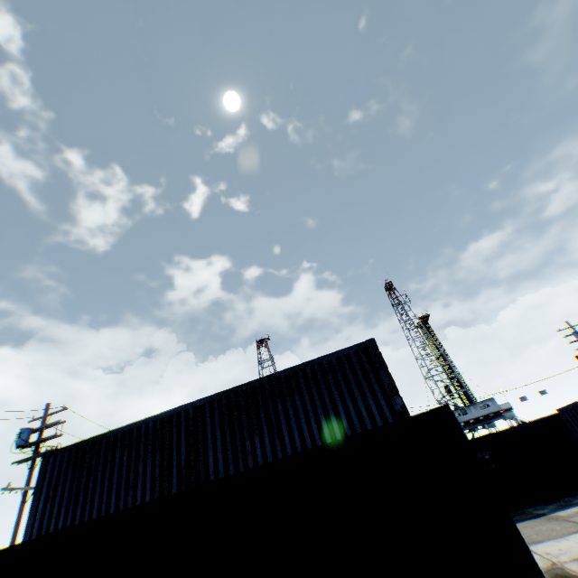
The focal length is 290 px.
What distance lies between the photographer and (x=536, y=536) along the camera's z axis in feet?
28.6

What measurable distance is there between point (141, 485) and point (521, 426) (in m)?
17.3

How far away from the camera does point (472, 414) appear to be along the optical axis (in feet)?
137

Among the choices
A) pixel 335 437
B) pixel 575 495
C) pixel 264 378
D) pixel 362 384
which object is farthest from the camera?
pixel 575 495

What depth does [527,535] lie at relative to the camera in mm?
9102

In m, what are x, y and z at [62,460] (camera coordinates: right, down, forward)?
(-7.82, 5.91, 9.98)

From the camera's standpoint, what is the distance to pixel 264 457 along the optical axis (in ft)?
27.2

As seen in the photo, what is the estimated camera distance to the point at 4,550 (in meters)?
4.71

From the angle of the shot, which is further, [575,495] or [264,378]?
[575,495]

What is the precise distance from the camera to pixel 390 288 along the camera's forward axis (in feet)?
204

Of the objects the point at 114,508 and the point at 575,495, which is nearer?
the point at 114,508

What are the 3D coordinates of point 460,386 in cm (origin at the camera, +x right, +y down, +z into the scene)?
(2874, 1646, 4853)

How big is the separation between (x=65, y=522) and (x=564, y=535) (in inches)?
577

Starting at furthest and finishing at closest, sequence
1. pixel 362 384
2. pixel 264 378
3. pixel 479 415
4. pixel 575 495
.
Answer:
1. pixel 479 415
2. pixel 575 495
3. pixel 264 378
4. pixel 362 384

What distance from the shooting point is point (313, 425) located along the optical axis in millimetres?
8359

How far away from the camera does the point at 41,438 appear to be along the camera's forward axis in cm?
1417

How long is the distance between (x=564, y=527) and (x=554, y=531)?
0.37 meters

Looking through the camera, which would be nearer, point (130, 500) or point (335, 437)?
point (335, 437)

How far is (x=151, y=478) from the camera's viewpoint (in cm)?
882

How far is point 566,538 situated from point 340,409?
6.93 meters

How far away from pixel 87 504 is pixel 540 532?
46.3 ft

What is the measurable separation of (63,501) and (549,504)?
18.4 metres

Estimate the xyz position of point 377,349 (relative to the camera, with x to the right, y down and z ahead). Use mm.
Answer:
(2761, 1892, 8969)
